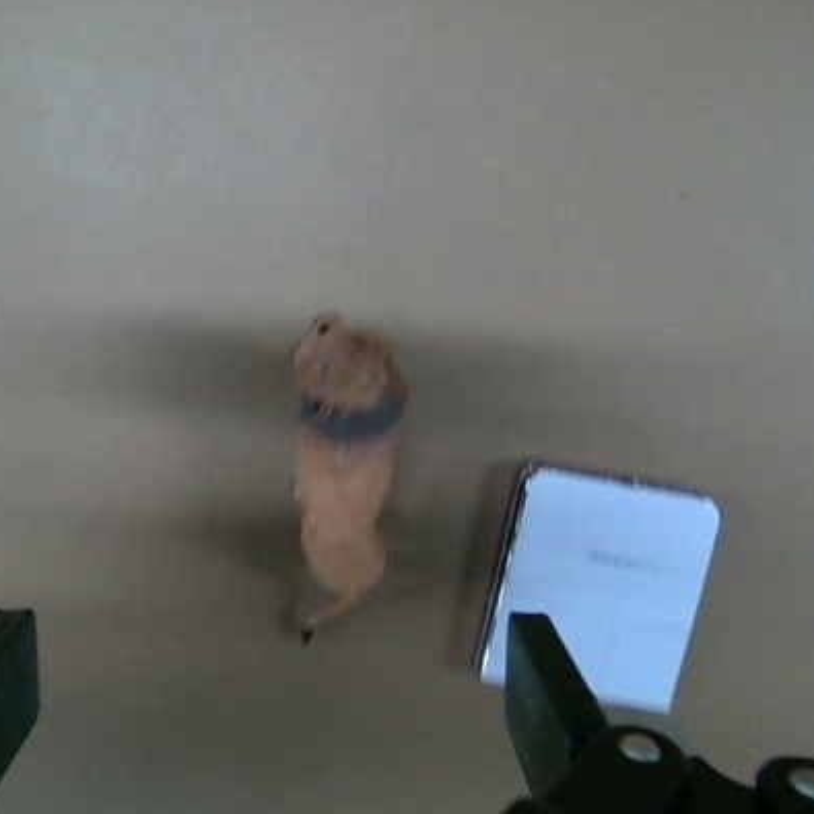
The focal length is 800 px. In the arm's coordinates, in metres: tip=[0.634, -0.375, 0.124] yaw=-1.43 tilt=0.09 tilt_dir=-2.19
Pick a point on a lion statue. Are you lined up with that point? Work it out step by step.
Lion statue: pixel (343, 470)
Where the gripper would land: (272, 443)
Offset right in the picture ≈ 0.021 m
Offset up in the picture ≈ 0.009 m, ignoring height (the point only appears below the landing spot because of the viewpoint)
Picture right, in the arm's axes = (cos(yaw), sin(yaw)) = (cos(-1.43), sin(-1.43)) = (0.140, -0.990)
Picture up, in the arm's axes = (-sin(yaw), cos(yaw)) = (0.990, 0.140)
Move = offset right * picture right + offset up * picture up = 0.021 * (0.140, -0.990) + 0.009 * (0.990, 0.140) = (0.012, -0.020) m
Target = tip + move = (0.634, -0.375) + (0.012, -0.020) = (0.646, -0.395) m
Distance to move = sqrt(0.012^2 + (-0.020)^2) = 0.023 m
Lined up (within 0.02 m)? 0.023 >= 0.02, so no
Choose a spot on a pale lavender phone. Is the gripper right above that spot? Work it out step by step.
Pale lavender phone: pixel (604, 590)
Where the gripper would land: (272, 443)
Offset right in the picture ≈ 0.123 m
Offset up in the picture ≈ -0.058 m
Picture right, in the arm's axes = (cos(yaw), sin(yaw)) = (cos(-1.43), sin(-1.43)) = (0.140, -0.990)
Picture up, in the arm's axes = (-sin(yaw), cos(yaw)) = (0.990, 0.140)
Move = offset right * picture right + offset up * picture up = 0.123 * (0.140, -0.990) + (-0.058) * (0.990, 0.140) = (-0.040, -0.130) m
Target = tip + move = (0.634, -0.375) + (-0.040, -0.130) = (0.594, -0.505) m
Distance to move = sqrt((-0.040)^2 + (-0.130)^2) = 0.136 m
Lined up (within 0.02 m)? 0.136 >= 0.02, so no
